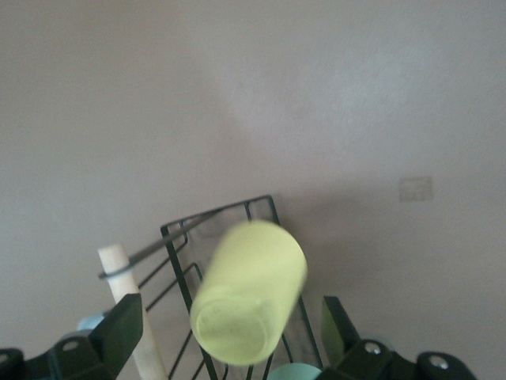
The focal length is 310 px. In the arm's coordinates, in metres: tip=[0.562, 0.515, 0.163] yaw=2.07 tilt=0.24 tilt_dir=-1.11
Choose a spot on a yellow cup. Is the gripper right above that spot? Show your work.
Yellow cup: at (250, 289)
Spot straight below the gripper: (245, 286)
Offset right in the picture: about 0.003 m
Offset up in the picture: about -0.001 m
Picture right, in the arm's axes = (cos(yaw), sin(yaw)) = (cos(2.07), sin(2.07)) = (-0.479, 0.878)
Picture up, in the arm's axes = (-sin(yaw), cos(yaw)) = (-0.878, -0.479)
Move = offset right * picture right + offset up * picture up = 0.003 * (-0.479, 0.878) + (-0.001) * (-0.878, -0.479) = (-0.001, 0.003) m
New position = tip + move = (0.562, 0.515) + (-0.001, 0.003) = (0.561, 0.518) m
Length of the move = sqrt((-0.001)^2 + 0.003^2) = 0.003 m
Lined up (within 0.02 m)? 0.003 < 0.02, so yes
